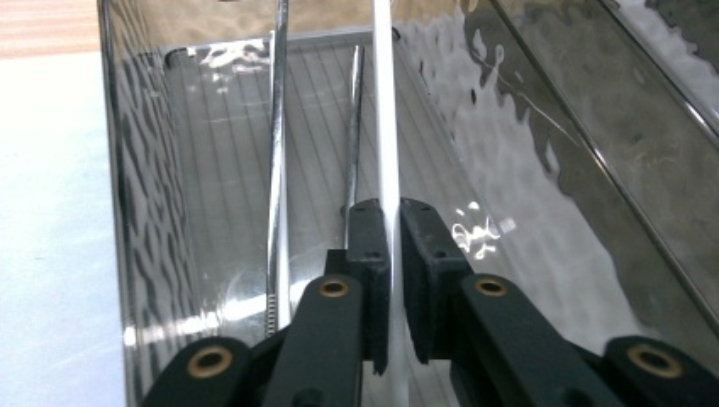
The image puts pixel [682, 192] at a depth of 15.4cm.
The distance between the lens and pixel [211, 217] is 17.6cm.
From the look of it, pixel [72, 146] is 18.3cm from the camera.
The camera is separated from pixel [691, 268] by 15.8cm.
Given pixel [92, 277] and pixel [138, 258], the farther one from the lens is pixel [92, 277].
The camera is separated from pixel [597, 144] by 18.6cm.
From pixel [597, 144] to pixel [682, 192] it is 4.3cm.
